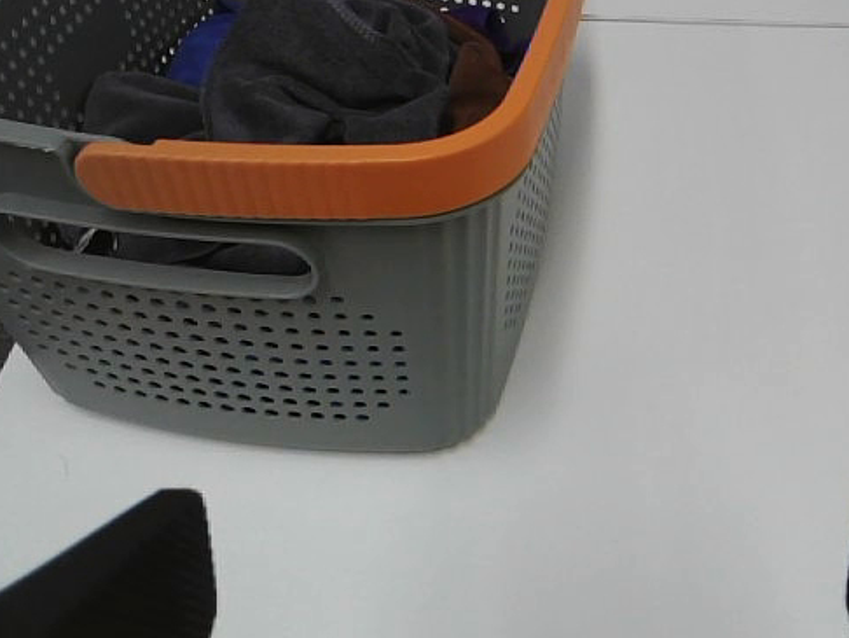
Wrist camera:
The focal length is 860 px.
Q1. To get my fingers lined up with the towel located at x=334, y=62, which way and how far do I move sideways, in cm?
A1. Approximately 9.5 centimetres to the left.

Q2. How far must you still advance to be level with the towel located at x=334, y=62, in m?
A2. Around 0.358 metres to go.

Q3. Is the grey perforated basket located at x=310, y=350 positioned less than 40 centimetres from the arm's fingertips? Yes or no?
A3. yes

